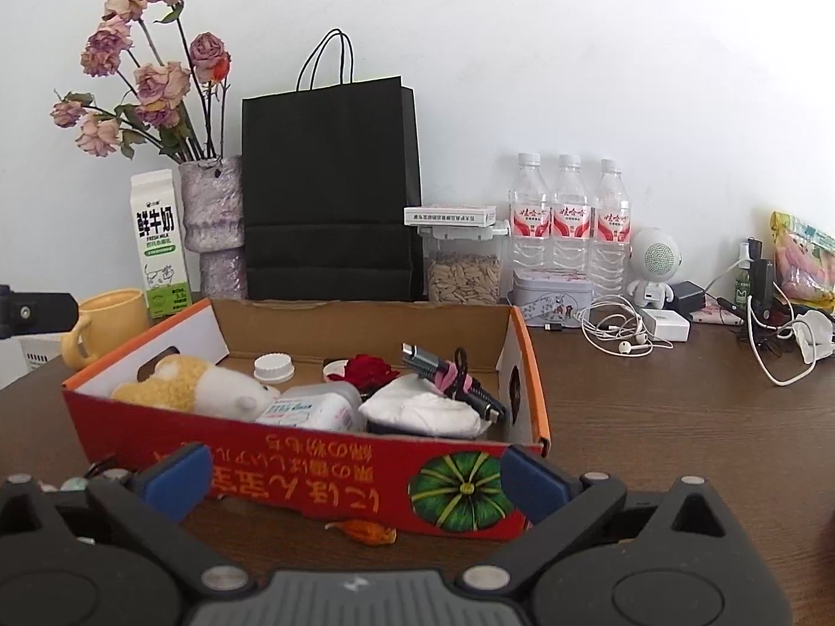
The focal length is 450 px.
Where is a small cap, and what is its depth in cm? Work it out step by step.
Location: (275, 368)
Endpoints: (254, 368), (294, 368)
Size in the image = 294 − 254 = 40 px
Real size ≈ 3.9 cm
Distance = focal length × real size ÷ size in the image = 450 × 3.9 ÷ 40 = 43.9 cm
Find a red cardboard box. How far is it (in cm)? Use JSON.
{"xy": [415, 484], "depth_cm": 22.4}
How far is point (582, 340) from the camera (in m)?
0.496
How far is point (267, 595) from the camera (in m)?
0.052
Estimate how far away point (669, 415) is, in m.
0.325
